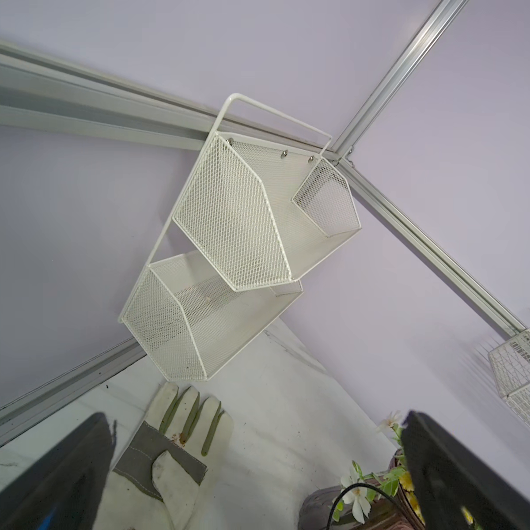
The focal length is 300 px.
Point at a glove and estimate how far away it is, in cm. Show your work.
Location: (161, 479)
Edges: (127, 448), (208, 495)
Span in the image = √((208 - 127)² + (495 - 448)²) = 94 px
Physical span ≈ 13.6 cm
Distance from the camera = focal length · physical span / span in the image = 300 · 13.6 / 94 = 43.4 cm
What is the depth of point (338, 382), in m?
0.797
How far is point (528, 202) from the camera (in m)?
0.547
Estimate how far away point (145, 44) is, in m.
0.238
